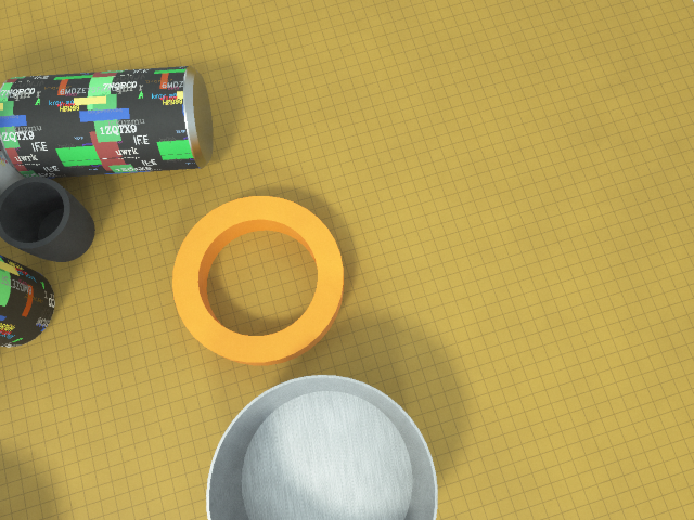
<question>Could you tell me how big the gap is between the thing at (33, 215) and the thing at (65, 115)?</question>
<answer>0.6 centimetres</answer>
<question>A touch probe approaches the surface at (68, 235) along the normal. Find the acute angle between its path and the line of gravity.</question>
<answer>89 degrees</answer>
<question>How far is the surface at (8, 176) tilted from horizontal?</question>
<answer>90 degrees</answer>
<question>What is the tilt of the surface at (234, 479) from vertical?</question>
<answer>6 degrees</answer>
